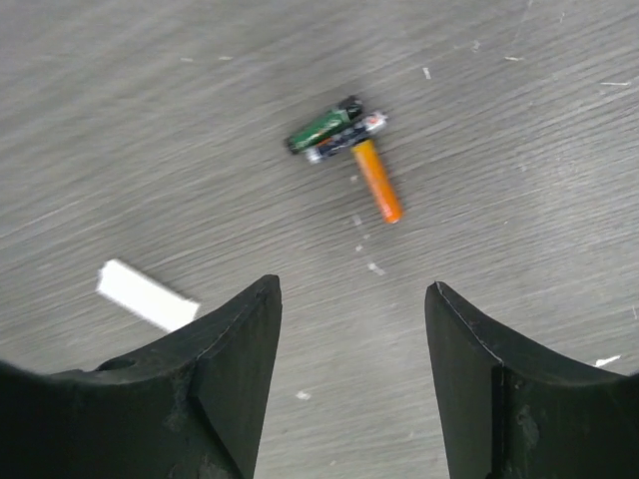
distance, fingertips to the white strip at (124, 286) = 19.2 cm
